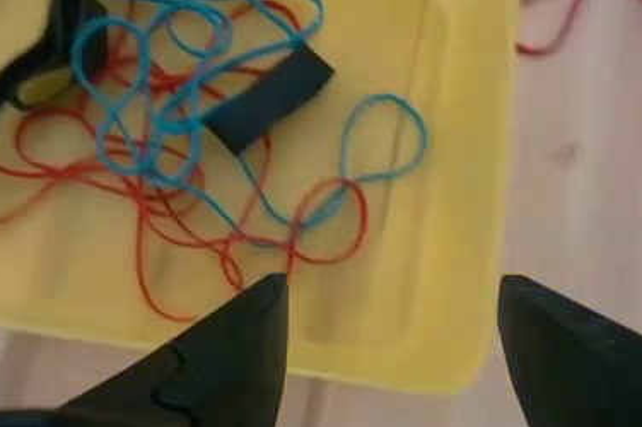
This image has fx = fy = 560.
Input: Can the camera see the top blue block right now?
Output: No.
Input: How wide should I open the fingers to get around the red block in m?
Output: Not in this picture.
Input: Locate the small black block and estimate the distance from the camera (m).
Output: (265, 94), 0.220 metres
